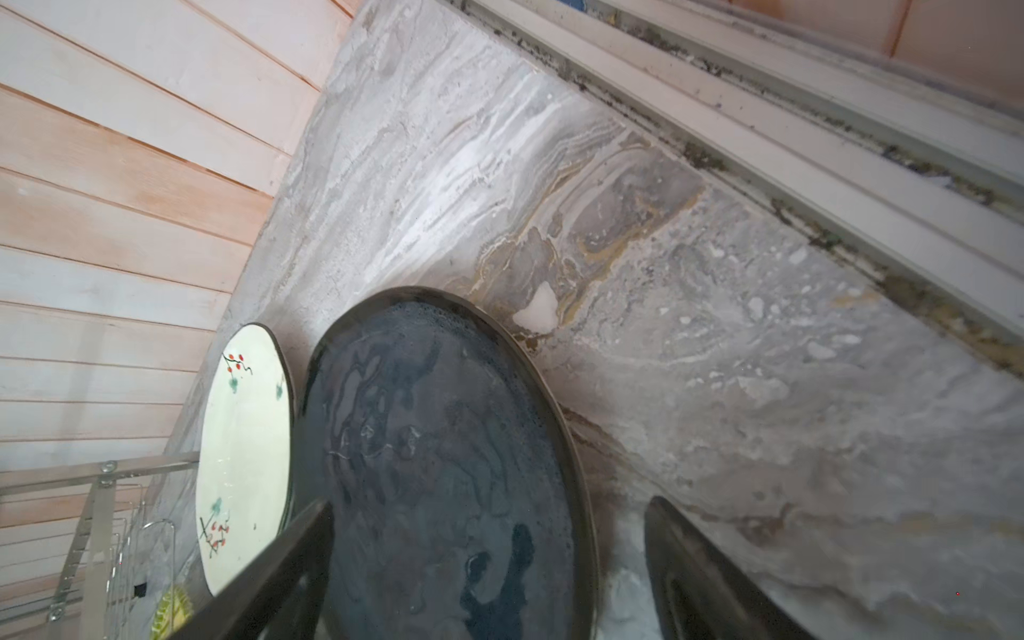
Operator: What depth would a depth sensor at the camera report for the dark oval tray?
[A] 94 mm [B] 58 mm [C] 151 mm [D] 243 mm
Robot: C
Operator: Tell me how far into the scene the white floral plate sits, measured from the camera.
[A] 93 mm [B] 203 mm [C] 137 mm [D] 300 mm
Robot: D
